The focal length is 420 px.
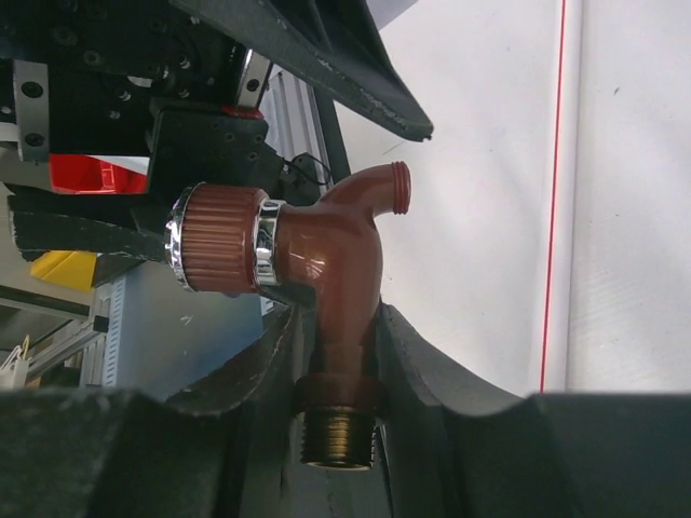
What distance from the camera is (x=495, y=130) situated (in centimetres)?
43.3

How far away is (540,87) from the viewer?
418 mm

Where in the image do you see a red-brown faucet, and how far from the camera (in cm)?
(334, 254), 13.2 cm

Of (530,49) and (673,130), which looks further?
(530,49)

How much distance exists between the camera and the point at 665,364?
288 mm

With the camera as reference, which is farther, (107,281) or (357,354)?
(107,281)

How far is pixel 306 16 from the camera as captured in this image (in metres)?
0.121

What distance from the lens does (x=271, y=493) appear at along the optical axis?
3.05 inches

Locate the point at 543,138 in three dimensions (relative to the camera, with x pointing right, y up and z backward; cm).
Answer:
(18.7, 12.0, -39.7)

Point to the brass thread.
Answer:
(338, 433)

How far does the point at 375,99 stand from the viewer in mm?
123

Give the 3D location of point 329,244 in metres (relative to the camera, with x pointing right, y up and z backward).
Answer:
(-0.005, 0.006, -0.133)

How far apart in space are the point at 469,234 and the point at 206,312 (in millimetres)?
394

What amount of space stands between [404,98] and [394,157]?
38.6cm

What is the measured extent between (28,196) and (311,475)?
0.357 metres

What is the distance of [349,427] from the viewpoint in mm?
109

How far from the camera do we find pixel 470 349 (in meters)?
0.371

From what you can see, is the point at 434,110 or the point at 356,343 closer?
the point at 356,343

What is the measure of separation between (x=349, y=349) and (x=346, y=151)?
471 mm
